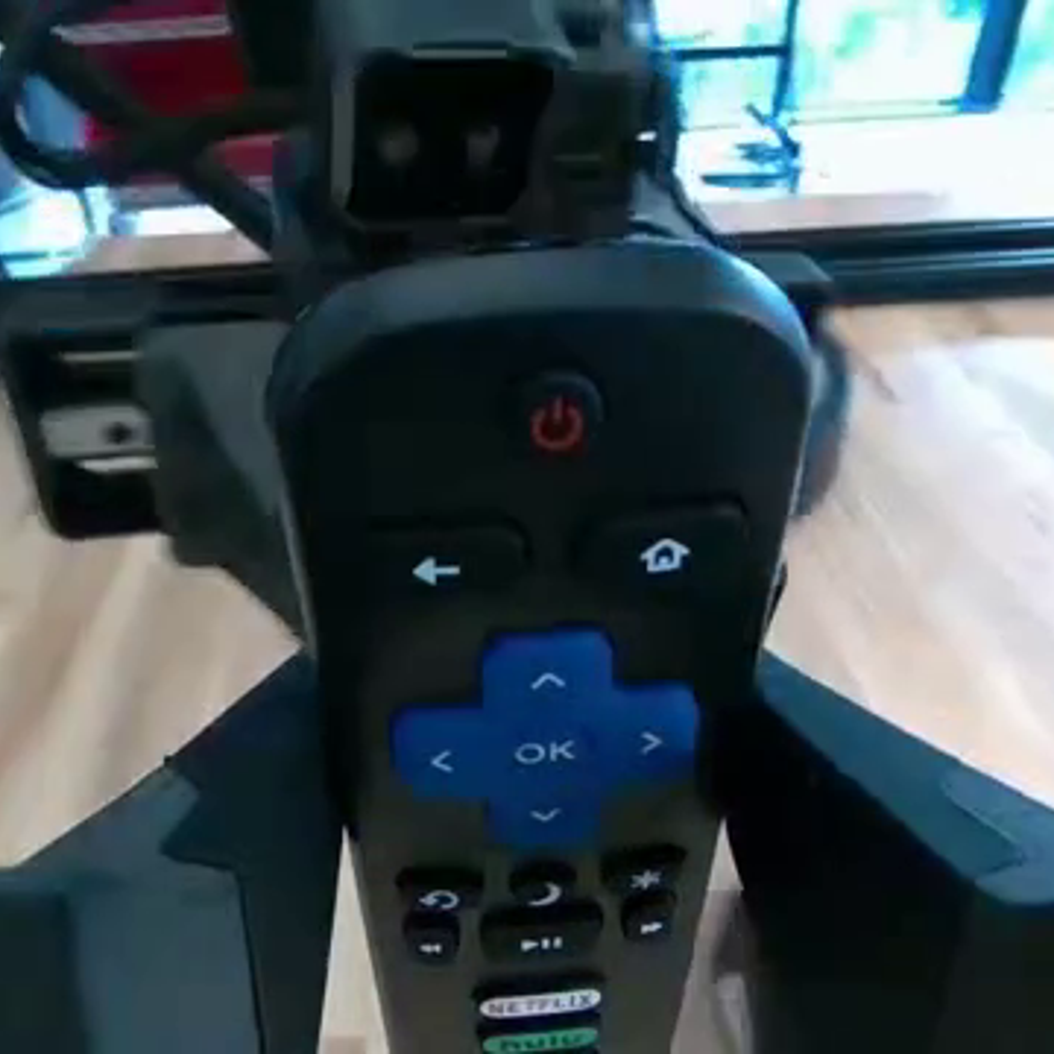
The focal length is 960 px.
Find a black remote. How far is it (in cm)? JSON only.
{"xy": [540, 405], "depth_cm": 7.1}
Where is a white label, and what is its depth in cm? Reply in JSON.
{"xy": [540, 1005], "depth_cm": 10.8}
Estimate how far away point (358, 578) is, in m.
0.08
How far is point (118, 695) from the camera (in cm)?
33.5
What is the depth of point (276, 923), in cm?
7.3
